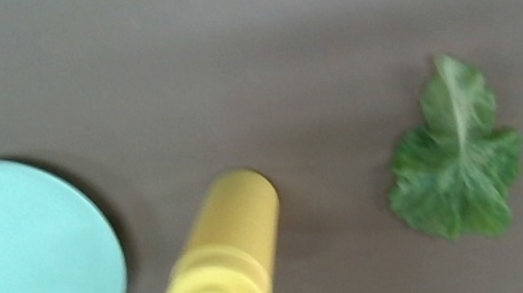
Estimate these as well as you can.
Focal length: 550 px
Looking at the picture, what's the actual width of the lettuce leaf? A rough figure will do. 0.11 m
